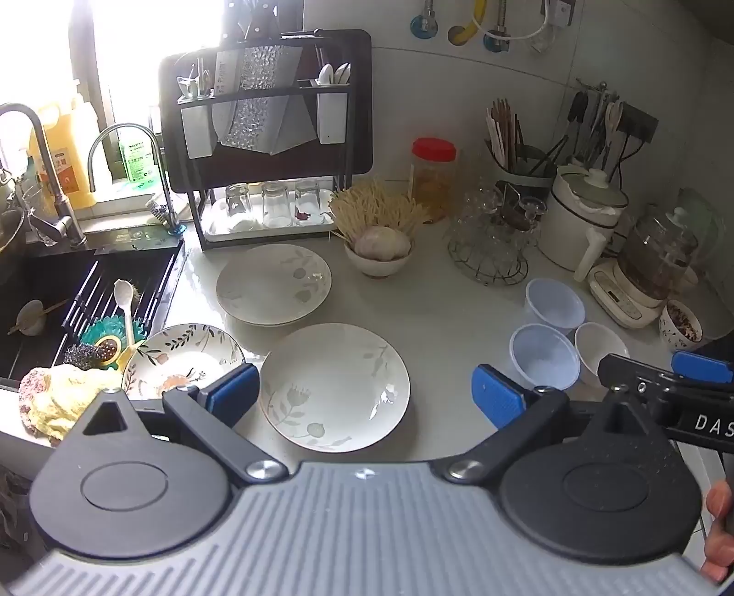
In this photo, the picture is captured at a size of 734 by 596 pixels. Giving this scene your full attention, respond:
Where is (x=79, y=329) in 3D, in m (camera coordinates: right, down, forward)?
(-0.589, 0.085, 0.518)

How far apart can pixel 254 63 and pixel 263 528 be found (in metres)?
0.552

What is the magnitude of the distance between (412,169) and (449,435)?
20.94 inches

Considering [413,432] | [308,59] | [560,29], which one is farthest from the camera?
[560,29]

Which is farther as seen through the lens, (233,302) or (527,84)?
(527,84)

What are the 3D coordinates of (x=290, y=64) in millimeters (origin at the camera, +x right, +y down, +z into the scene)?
(-116, -339, 430)

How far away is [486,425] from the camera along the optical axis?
1.353ft

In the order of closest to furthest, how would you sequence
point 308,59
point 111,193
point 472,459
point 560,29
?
point 472,459, point 308,59, point 560,29, point 111,193

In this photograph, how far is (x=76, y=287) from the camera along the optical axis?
53.2 centimetres

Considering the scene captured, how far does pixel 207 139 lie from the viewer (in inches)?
19.11

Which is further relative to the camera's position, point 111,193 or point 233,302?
point 111,193

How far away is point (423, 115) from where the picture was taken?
26.25 inches

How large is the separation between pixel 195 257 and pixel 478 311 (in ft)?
1.747

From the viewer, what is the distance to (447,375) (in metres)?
0.468

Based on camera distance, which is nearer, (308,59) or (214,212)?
(308,59)

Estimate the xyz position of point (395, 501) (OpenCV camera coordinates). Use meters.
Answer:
(0.005, 0.037, 0.051)

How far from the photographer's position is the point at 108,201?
68.1 centimetres

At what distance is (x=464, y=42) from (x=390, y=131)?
0.856ft

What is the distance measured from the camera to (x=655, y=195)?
885mm

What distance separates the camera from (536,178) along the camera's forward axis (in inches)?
26.53

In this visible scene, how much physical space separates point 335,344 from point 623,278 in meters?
0.605

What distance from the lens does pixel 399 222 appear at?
572 millimetres

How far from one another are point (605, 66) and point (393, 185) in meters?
0.676
